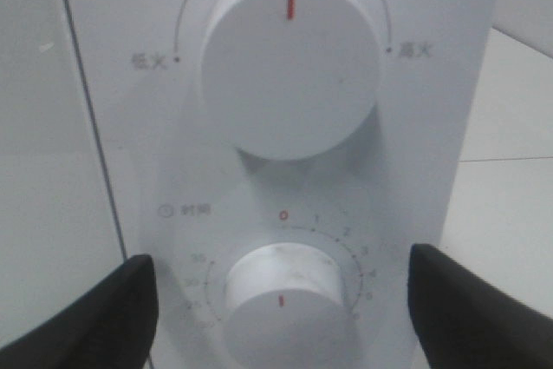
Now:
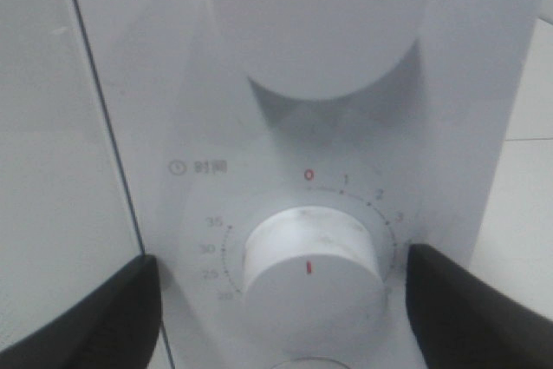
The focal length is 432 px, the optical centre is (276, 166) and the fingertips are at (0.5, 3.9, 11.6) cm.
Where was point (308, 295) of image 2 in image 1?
[281, 325]
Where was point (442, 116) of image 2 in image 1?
[399, 164]
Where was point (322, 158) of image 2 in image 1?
[295, 201]
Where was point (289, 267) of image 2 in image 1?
[264, 301]
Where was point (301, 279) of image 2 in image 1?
[274, 311]
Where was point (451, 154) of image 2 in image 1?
[408, 195]
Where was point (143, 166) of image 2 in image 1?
[135, 209]
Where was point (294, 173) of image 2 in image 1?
[270, 214]
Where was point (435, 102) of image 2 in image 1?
[393, 153]
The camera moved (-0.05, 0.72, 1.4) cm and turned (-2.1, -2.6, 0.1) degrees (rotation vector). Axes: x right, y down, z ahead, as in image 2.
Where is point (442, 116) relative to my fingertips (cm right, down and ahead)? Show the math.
In image 1: (399, 164)
Lens distortion: small
With the camera's turn undone = (399, 164) rotated by (2.1, 2.6, -0.1) degrees = (421, 148)
Parallax in y = 148 - 116 = 32 px
Pixels from centre = 148 - 166 = -18 px
Depth = (focal length * move down - pixels from centre * move ahead) / parallax = (432 * 0.72 - (-18) * 1.4) / 32 = (311.04 - (-25.2)) / 32 = 336.24 / 32 = 10.5 cm
Right of the camera = (x - centre x) * depth / focal length = (442 - 276) * 10.5 / 432 = 4.0 cm
Down from the camera = (y - centre y) * depth / focal length = (116 - 166) * 10.5 / 432 = -1.2 cm
From the fingertips = (right, down, depth) - fingertips = (4.0, -1.2, 10.5) - (0.5, 3.9, 11.6) = (3.5, -5.1, -1.1) cm
If I closed now, would that point be between the fingertips? no
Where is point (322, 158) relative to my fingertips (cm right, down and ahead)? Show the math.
In image 1: (295, 201)
Lens distortion: small
With the camera's turn undone = (295, 201) rotated by (2.1, 2.6, -0.1) degrees = (315, 185)
Parallax in y = 185 - 158 = 27 px
Pixels from centre = 185 - 166 = 19 px
Depth = (focal length * move down - pixels from centre * move ahead) / parallax = (432 * 0.72 - 19 * 1.4) / 27 = (311.04 - 26.6) / 27 = 284.44 / 27 = 10.5 cm
Right of the camera = (x - centre x) * depth / focal length = (322 - 276) * 10.5 / 432 = 1.1 cm
Down from the camera = (y - centre y) * depth / focal length = (158 - 166) * 10.5 / 432 = -0.2 cm
From the fingertips = (right, down, depth) - fingertips = (1.1, -0.2, 10.5) - (0.5, 3.9, 11.6) = (0.6, -4.1, -1.1) cm
If I closed now, would that point be between the fingertips? no
